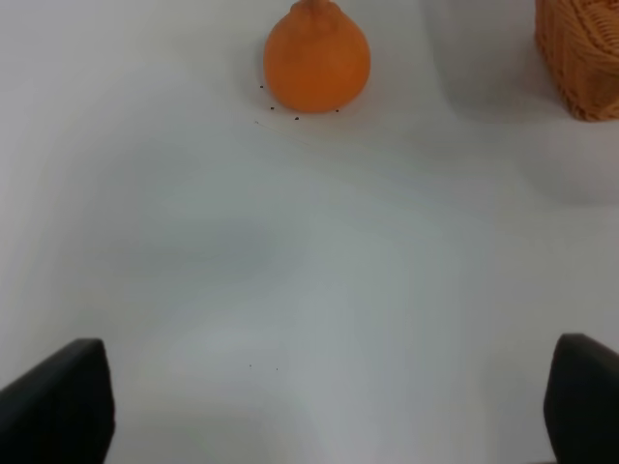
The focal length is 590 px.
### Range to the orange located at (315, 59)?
43.4 cm

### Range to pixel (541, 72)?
49.1 cm

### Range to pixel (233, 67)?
52.0 cm

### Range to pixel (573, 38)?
39.6 cm

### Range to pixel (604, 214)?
41.2 cm

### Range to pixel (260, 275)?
40.3 cm

